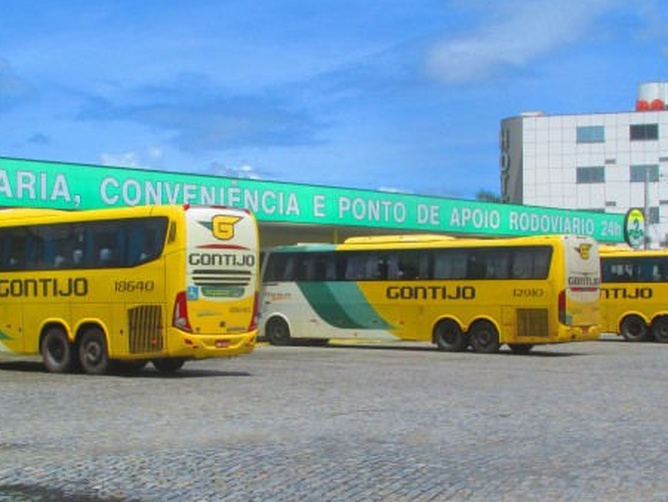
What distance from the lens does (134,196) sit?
28988 millimetres

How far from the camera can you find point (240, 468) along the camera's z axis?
32.8 ft

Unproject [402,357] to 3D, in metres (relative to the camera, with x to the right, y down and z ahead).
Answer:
(1.62, 2.54, 26.93)

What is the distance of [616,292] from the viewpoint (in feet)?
125

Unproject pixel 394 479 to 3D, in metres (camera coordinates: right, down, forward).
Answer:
(0.52, 1.95, 9.61)

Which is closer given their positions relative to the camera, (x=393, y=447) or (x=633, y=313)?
(x=393, y=447)

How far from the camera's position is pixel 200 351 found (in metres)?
19.7

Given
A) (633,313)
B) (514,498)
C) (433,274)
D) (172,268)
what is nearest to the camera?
(514,498)

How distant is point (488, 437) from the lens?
1213 centimetres

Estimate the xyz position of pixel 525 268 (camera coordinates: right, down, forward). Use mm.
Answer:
(4859, 456, 28965)

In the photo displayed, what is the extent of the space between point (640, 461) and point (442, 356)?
56.7ft

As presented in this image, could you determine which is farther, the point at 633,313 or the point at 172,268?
the point at 633,313

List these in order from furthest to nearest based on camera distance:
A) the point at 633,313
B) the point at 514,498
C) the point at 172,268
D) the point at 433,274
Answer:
the point at 633,313 → the point at 433,274 → the point at 172,268 → the point at 514,498

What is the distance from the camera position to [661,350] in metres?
31.7

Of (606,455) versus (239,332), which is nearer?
(606,455)

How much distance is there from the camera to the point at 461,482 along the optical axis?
952 centimetres

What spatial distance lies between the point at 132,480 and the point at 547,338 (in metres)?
20.2

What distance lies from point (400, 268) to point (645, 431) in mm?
18777

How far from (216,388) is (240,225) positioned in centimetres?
387

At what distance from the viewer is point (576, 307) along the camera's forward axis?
28.7 m

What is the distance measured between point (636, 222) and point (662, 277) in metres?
14.9

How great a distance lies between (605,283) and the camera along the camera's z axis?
127ft

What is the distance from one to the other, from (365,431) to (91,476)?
3729 mm
